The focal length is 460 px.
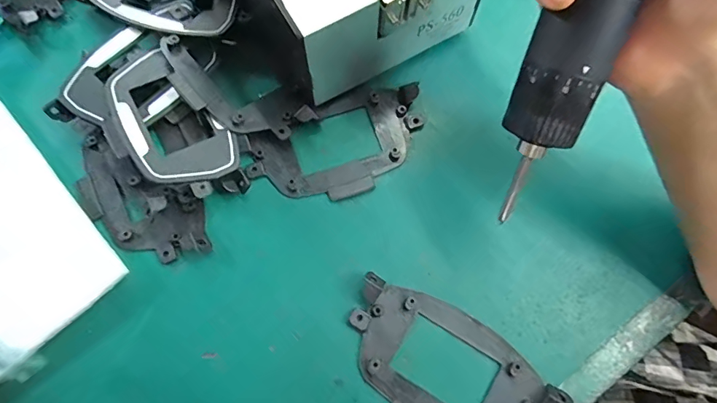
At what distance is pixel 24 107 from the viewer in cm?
30.2

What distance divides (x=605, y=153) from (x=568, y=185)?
0.03 metres

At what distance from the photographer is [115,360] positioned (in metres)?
0.26

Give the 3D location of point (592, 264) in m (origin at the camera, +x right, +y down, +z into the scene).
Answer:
(0.142, 0.038, 0.278)

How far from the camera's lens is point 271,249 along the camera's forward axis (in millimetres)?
277

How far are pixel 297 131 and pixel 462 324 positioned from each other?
0.16 meters

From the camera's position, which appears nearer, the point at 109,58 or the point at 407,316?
the point at 407,316

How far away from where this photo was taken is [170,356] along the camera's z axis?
0.854 ft

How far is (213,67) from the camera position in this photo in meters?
0.31

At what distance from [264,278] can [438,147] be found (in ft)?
0.45

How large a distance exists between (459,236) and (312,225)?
0.09m

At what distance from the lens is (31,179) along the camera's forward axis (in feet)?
0.94

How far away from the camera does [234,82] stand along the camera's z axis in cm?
30.8

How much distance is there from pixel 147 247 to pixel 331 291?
4.50 inches

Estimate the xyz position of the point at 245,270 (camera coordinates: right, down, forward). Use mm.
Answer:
(-68, 42, 273)

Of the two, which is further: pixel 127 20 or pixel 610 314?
pixel 127 20

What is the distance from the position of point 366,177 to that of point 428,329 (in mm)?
98

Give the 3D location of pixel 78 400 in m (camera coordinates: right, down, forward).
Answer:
(-0.157, 0.111, 0.256)

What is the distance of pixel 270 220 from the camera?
0.28 metres

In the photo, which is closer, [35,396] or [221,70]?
[35,396]

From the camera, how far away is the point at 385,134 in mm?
297
